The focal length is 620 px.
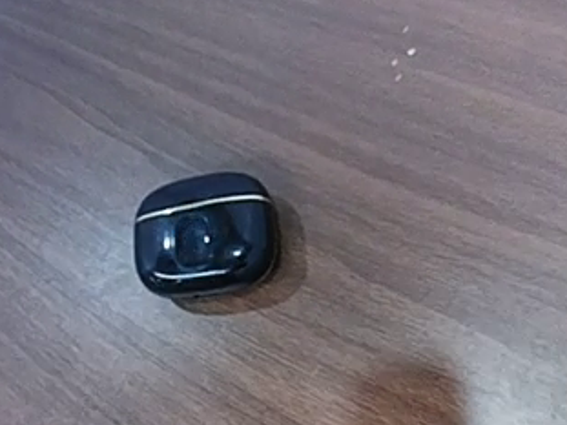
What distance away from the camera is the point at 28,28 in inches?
12.46

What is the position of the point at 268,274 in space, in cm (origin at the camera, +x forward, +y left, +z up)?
(21.8, 0.5, -2.2)

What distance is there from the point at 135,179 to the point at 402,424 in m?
0.147

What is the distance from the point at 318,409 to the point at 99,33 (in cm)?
21.2

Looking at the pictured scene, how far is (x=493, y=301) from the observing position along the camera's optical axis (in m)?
0.204

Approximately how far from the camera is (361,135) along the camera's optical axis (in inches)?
9.41

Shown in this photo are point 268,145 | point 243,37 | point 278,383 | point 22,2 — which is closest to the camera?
point 278,383

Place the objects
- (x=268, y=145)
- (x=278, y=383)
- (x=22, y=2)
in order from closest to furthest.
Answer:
(x=278, y=383) → (x=268, y=145) → (x=22, y=2)

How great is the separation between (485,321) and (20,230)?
0.657 feet

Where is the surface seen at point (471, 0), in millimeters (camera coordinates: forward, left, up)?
(248, -83, 88)

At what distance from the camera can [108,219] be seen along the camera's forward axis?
0.836 feet

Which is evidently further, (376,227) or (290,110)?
(290,110)

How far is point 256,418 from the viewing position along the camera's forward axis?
8.25 inches

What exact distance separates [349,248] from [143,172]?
96 millimetres

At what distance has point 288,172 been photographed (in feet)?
0.791

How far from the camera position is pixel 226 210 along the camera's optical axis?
0.711ft

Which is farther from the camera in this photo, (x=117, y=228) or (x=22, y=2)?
(x=22, y=2)

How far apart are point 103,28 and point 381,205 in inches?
6.85

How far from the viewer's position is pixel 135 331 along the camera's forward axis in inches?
9.18

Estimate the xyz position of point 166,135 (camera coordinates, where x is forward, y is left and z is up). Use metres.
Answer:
(0.263, 0.050, 0.033)

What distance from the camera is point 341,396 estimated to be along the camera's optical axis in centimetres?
20.5

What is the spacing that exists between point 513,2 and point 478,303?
12.8cm

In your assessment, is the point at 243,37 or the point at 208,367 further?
the point at 243,37
